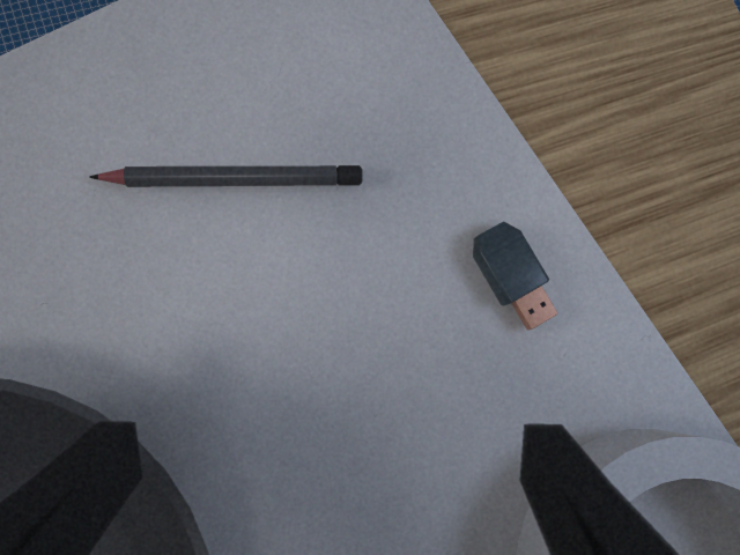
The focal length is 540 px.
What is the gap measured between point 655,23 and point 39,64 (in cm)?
24.7

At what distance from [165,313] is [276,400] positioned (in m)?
0.049

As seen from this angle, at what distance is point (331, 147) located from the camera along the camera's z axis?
0.672 ft

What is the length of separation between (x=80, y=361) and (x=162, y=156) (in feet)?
0.252

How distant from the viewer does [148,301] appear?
0.187 metres

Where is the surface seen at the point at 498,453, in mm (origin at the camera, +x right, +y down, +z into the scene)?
(46, 63, 194)

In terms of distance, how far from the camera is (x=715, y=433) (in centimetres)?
20.5

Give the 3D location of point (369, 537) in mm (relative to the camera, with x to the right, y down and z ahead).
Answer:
(0, 88, 184)

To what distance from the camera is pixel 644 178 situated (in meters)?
0.221

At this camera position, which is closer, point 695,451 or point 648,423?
point 695,451

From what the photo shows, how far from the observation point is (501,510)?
191 mm

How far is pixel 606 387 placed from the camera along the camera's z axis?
0.665 feet

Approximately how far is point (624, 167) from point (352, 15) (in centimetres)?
12.5

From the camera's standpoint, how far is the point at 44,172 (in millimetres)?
190

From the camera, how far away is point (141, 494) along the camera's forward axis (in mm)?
162
